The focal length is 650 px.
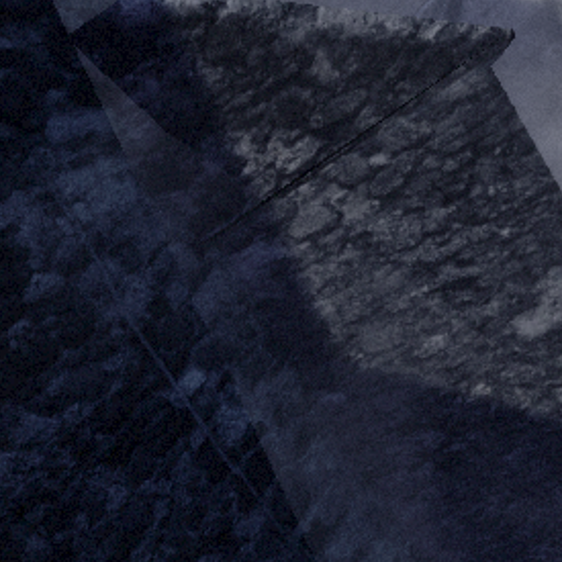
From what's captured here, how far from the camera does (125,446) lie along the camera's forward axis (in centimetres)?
288

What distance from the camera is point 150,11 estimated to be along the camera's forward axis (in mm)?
3481

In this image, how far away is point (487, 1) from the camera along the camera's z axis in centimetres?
838

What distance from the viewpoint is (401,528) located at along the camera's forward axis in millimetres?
4047

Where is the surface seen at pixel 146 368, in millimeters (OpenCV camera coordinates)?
(-660, 431, 3119)

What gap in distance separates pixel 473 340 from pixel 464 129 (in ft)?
3.56

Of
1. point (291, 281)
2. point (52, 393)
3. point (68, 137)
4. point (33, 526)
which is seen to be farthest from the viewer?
point (291, 281)

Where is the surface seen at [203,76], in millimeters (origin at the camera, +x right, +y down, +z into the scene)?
(-428, -1039, 3543)

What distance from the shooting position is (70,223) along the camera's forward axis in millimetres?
3107

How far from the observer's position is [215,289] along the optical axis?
3648 mm

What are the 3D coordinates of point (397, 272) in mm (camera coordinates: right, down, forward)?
(586, -20, 3771)

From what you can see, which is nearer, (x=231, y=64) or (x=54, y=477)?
(x=54, y=477)

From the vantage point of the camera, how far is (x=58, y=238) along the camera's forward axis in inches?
119

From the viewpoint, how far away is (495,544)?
4.08 metres

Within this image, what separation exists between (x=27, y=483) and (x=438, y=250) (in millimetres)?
2409

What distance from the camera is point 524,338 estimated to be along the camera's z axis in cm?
383

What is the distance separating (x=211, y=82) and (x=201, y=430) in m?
1.79

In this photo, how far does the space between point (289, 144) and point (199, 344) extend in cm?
114

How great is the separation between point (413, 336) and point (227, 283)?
1055mm

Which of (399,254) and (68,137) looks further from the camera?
(399,254)

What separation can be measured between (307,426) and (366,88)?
70.5 inches

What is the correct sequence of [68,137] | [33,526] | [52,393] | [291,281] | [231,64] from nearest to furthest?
[33,526] → [52,393] → [68,137] → [231,64] → [291,281]
